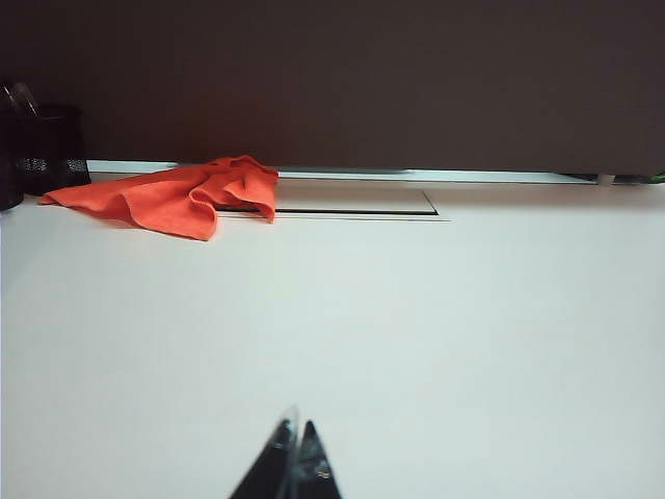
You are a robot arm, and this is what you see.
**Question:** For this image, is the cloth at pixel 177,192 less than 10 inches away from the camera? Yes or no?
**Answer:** No

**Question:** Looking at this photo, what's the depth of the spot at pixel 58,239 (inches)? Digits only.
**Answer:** 19.7

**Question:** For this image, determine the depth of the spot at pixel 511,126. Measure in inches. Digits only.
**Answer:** 27.4

